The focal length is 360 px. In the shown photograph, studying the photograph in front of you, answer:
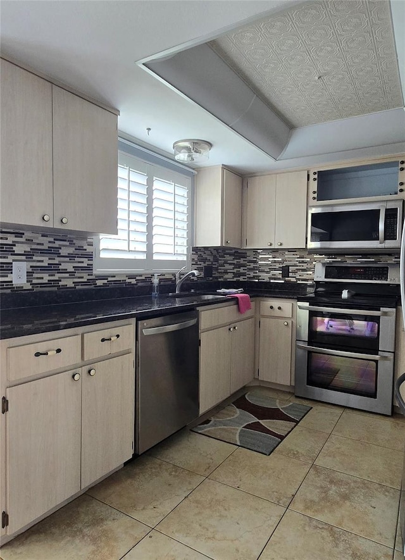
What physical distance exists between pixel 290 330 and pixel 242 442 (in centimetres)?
120

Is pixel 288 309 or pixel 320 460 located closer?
pixel 320 460

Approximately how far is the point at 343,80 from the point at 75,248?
1.96m

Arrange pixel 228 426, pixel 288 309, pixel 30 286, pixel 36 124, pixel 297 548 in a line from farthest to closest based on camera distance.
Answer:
pixel 288 309 > pixel 228 426 > pixel 30 286 > pixel 36 124 > pixel 297 548

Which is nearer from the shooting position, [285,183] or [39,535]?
[39,535]

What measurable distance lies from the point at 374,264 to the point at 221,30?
2.50 m

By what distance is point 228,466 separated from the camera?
6.95ft

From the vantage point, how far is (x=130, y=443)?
79.4 inches

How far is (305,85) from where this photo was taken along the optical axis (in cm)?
217

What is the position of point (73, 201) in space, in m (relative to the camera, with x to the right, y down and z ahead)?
(-0.72, -0.44, 2.01)

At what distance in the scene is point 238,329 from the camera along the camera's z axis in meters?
3.12

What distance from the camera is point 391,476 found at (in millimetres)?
2041

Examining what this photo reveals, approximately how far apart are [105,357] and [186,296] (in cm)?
144

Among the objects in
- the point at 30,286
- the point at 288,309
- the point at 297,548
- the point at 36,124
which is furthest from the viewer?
the point at 288,309

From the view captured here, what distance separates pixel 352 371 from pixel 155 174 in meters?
2.33

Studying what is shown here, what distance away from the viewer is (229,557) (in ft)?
4.82

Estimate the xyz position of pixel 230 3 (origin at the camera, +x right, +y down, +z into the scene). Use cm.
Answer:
(10, -103, 134)

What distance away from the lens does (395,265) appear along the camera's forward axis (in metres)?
3.20

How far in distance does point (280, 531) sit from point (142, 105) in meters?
2.37

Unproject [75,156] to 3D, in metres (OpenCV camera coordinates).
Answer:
(-0.71, -0.69, 2.01)

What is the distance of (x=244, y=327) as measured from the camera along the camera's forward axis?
3.22m

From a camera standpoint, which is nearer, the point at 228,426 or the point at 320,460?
the point at 320,460

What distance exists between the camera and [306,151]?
9.85 feet
